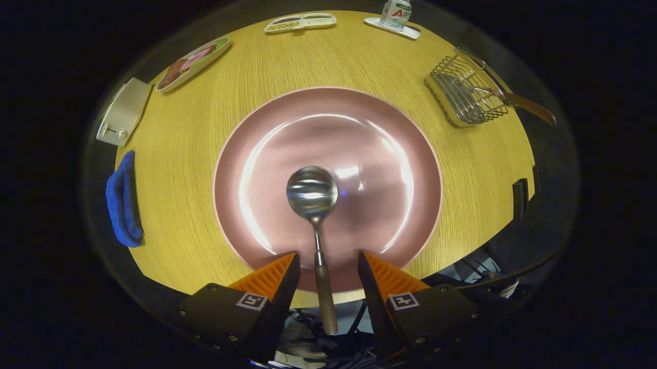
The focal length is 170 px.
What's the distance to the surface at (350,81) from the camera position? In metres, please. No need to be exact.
0.16 metres.
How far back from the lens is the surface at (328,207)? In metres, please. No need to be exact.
0.13 metres.
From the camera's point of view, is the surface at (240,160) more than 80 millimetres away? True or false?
True.
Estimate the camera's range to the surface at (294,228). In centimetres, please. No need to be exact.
15 centimetres.
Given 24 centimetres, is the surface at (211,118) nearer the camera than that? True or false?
True.
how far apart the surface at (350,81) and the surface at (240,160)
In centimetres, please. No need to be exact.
16 centimetres.
